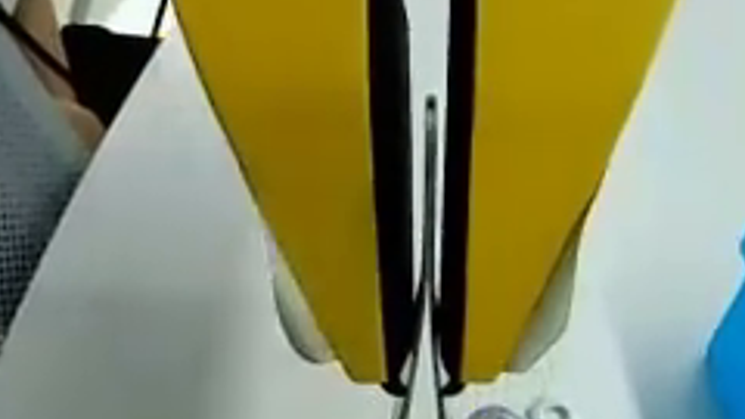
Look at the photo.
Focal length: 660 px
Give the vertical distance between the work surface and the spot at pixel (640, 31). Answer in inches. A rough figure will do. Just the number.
5
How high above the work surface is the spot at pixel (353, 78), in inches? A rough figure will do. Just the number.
5
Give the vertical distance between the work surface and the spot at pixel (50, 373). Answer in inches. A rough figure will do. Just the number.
0
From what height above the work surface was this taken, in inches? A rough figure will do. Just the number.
6
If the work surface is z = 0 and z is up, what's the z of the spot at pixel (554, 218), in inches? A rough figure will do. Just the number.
5
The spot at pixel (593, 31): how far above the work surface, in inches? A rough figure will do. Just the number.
5
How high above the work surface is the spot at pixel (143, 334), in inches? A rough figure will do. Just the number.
0
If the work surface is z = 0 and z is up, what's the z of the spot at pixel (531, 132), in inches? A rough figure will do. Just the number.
5
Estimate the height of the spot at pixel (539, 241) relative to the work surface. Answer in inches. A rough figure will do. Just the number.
5
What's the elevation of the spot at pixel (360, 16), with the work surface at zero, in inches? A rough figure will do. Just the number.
5
